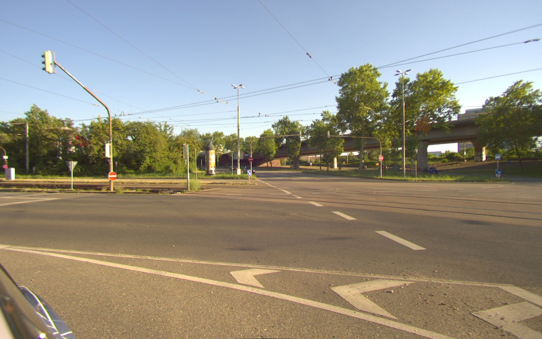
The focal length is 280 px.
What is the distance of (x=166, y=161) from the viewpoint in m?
63.7

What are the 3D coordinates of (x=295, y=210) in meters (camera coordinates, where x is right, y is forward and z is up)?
(0.99, 9.73, -1.41)

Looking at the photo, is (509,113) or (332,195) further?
(509,113)

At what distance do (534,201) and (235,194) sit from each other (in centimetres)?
1413

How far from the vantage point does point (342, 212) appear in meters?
9.36

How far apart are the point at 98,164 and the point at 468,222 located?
60326 millimetres

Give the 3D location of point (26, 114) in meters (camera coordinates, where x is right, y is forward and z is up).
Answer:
(-51.88, 60.79, 11.36)

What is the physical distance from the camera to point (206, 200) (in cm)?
1328

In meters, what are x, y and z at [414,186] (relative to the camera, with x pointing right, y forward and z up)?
(12.34, 23.49, -1.46)

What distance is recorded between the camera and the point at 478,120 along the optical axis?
5893 cm

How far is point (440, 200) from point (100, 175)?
187 feet

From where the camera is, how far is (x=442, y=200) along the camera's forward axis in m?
12.6

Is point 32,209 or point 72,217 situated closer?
point 72,217

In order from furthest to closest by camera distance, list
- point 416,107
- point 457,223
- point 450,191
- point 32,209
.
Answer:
point 416,107 > point 450,191 > point 32,209 > point 457,223

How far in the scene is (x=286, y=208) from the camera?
10.3 m

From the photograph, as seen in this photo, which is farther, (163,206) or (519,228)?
(163,206)

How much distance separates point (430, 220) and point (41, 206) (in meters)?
14.3

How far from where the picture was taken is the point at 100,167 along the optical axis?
54.6m

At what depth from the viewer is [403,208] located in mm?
10362

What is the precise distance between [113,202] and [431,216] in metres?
13.0

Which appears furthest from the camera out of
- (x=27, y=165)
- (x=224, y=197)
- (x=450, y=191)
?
(x=27, y=165)

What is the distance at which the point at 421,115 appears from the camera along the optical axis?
47911 mm

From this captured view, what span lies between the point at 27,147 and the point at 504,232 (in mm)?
77695
